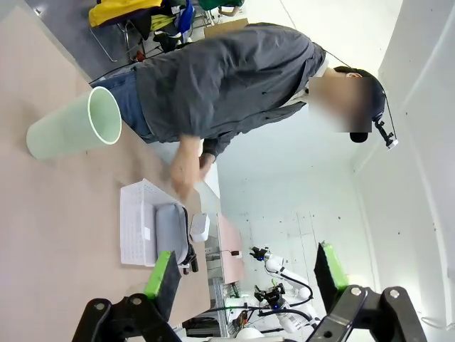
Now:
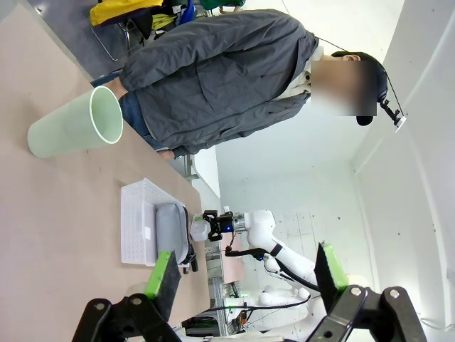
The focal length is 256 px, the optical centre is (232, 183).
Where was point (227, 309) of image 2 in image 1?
[227, 309]
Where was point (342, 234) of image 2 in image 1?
[342, 233]
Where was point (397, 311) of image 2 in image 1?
on the gripper
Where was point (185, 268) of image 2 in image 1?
[185, 269]
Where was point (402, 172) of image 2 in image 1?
[401, 172]
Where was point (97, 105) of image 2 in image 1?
[95, 105]
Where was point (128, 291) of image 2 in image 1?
[128, 291]
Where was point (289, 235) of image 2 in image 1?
[289, 235]
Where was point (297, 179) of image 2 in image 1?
[297, 179]
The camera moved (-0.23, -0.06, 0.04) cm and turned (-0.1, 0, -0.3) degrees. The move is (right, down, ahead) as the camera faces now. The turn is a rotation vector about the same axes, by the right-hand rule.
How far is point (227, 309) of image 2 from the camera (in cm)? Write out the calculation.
Match in image 1: (227, 309)
Lens distortion: too large to triangulate
Depth ≈ 198.7 cm
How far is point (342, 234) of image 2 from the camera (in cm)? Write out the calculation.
Match in image 1: (342, 233)
Lens distortion: too large to triangulate
Depth ≈ 351.2 cm
